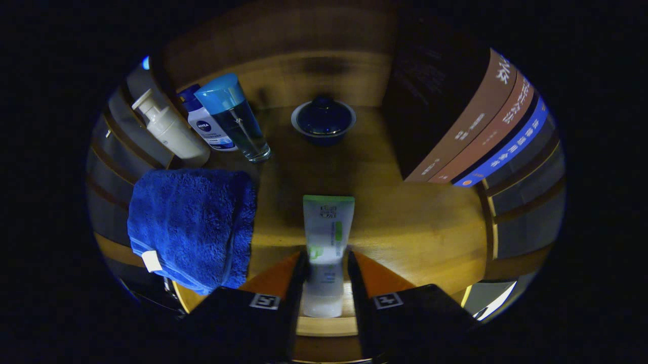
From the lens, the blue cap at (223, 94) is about 9 cm away.
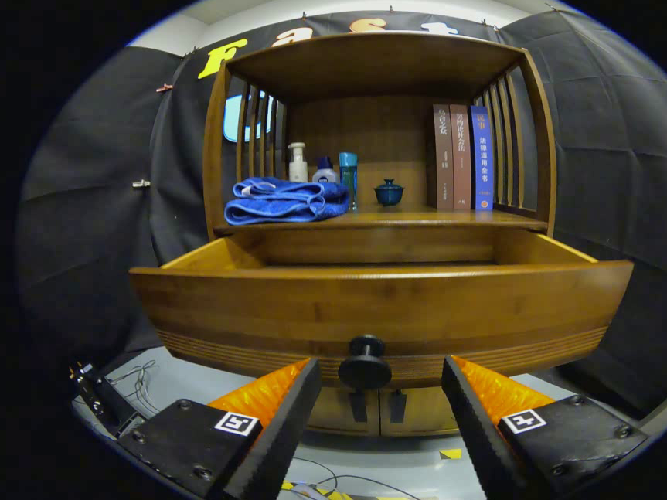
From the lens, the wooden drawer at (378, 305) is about 18 cm away.
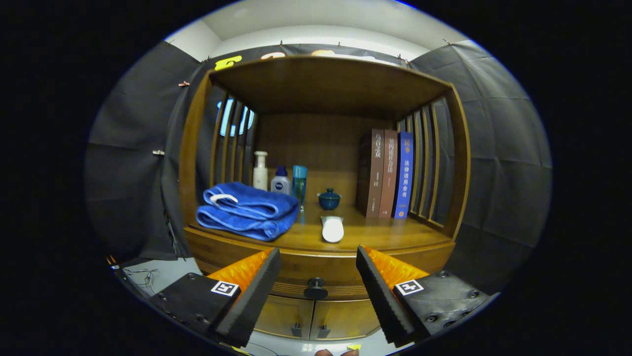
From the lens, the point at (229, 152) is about 40 cm away.
